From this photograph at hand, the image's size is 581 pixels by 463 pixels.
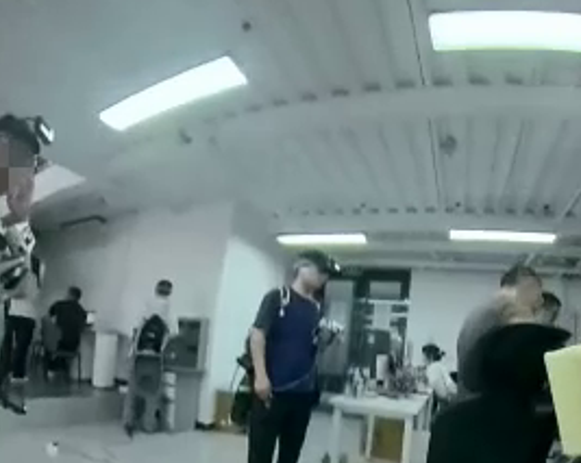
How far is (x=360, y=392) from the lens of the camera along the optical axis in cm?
229.0

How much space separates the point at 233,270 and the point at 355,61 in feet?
9.499

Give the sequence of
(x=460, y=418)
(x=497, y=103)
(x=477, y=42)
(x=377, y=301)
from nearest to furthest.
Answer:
(x=460, y=418), (x=477, y=42), (x=497, y=103), (x=377, y=301)

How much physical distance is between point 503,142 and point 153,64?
9.423ft

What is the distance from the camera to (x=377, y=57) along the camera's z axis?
2167mm

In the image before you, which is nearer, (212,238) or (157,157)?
(157,157)

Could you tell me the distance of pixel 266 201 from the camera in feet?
15.203

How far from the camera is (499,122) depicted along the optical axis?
236.0cm

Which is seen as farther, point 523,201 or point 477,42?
point 523,201

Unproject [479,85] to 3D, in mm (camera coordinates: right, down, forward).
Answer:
(1256, -1108, 2090)

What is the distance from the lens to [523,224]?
3470mm

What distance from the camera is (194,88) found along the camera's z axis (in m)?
2.102

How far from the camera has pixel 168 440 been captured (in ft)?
10.082

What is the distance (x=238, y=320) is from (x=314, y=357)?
2464 millimetres

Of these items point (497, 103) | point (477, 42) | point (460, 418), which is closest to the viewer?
point (460, 418)

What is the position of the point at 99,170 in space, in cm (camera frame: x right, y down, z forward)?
(-215.9, -75.0, 375.7)

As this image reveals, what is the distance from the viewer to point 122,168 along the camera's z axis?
11.809 feet

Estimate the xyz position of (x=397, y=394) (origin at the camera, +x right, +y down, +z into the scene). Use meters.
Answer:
(0.904, 1.422, 2.527)

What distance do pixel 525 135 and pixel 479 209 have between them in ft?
5.059

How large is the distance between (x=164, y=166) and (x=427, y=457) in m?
4.108

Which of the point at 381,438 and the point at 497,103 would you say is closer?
the point at 497,103

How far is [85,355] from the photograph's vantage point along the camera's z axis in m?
4.297

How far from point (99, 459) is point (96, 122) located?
3057mm
